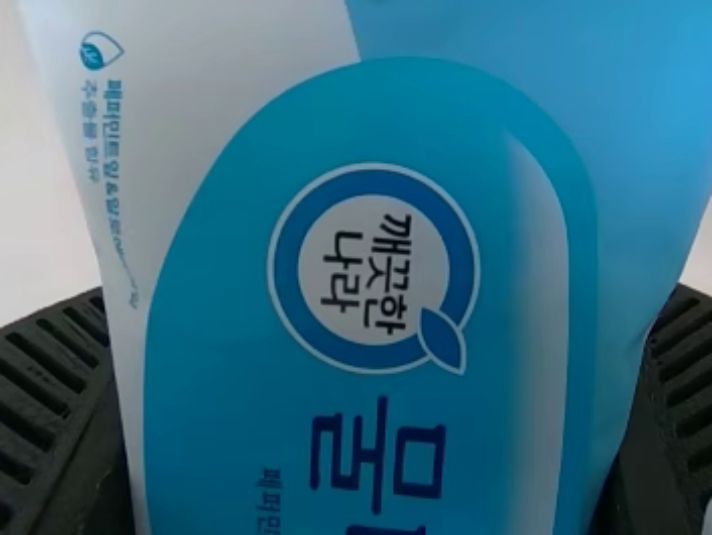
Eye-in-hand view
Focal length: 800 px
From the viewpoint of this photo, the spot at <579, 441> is 7.7 cm away.
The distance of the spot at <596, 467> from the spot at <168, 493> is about 4.3 cm.
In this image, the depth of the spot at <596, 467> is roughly 7.8 cm.
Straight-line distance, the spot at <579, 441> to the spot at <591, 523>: 0.9 cm.
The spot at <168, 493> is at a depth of 8.3 cm.
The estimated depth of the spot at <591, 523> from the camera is 7.9 cm.
